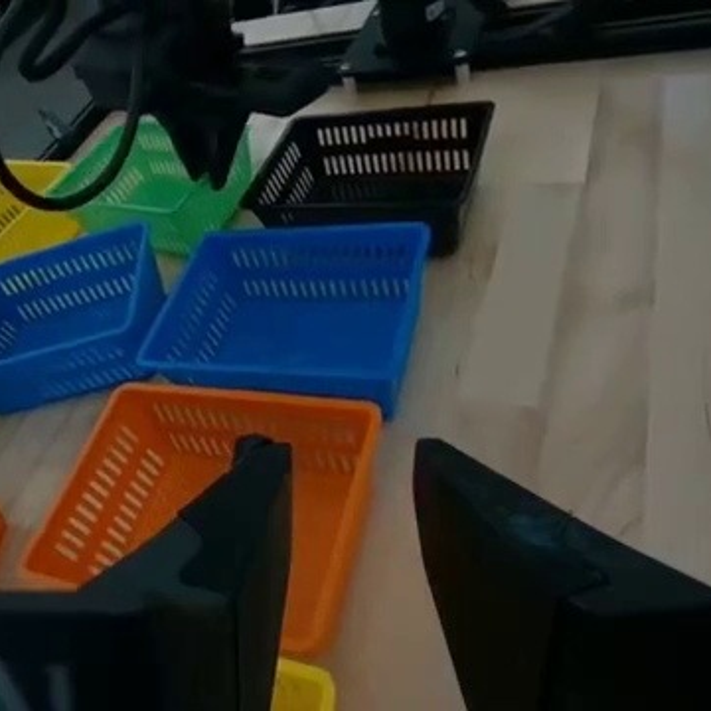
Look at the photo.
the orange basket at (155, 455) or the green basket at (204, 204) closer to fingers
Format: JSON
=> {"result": "orange basket"}
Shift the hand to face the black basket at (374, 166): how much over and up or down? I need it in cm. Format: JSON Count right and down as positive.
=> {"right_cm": 4.4, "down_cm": -2.7}
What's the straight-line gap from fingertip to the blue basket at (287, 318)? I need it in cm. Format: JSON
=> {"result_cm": 32.4}
